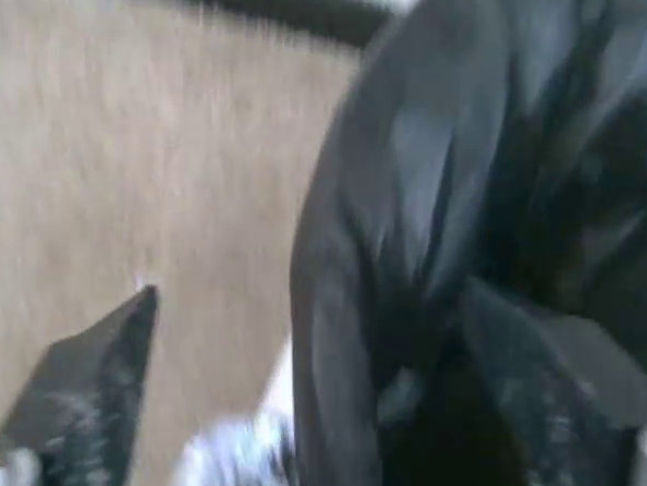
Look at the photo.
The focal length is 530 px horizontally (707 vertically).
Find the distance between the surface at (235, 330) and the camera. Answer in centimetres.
41.5 cm
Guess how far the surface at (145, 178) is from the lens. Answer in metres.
0.435 m
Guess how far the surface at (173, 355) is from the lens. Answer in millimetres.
392 mm
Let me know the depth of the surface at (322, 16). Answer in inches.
19.6 in
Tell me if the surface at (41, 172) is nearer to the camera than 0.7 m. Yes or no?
yes
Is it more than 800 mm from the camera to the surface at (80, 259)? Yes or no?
no
